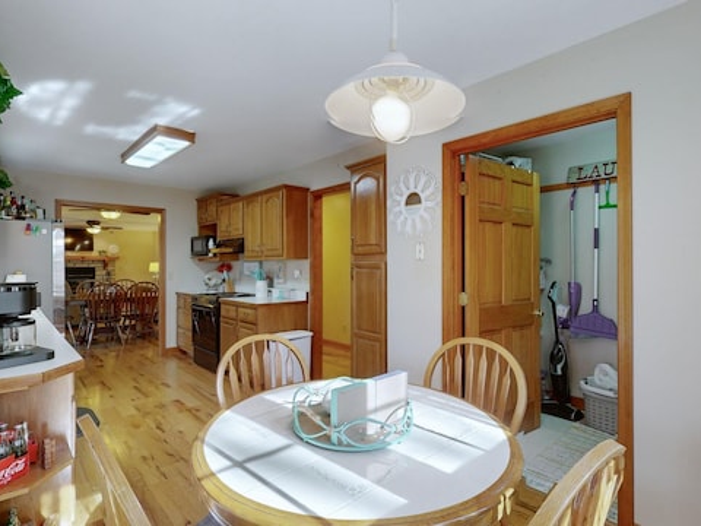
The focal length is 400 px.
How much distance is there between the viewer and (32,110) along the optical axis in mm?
2828

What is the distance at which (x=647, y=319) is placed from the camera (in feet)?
5.88

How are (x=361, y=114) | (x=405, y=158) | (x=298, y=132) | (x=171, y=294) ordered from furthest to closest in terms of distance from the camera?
(x=171, y=294) > (x=298, y=132) > (x=405, y=158) > (x=361, y=114)

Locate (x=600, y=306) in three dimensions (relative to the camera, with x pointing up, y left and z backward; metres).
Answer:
(-0.36, -2.11, -3.37)

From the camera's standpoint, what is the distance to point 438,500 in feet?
2.96

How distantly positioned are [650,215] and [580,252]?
1850mm

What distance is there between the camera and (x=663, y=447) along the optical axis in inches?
68.3

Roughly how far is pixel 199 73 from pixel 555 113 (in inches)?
78.4

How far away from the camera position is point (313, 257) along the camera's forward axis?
14.6ft

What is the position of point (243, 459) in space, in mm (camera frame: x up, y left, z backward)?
(-532, 292, -1081)

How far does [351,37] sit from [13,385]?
6.45ft

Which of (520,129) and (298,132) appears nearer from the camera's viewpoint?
(520,129)

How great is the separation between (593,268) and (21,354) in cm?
382

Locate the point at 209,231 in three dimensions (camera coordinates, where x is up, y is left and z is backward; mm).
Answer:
(471, 2108, -5952)

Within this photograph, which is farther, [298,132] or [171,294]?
[171,294]

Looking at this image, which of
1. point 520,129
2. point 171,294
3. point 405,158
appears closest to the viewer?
point 520,129

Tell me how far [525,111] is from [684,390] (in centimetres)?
154

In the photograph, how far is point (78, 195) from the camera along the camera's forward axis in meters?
4.96

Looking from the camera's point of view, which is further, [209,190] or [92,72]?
[209,190]

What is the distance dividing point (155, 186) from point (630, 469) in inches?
229

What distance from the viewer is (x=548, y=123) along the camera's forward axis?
213 centimetres

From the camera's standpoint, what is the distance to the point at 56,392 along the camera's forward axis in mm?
1567

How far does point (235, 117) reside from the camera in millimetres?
3019
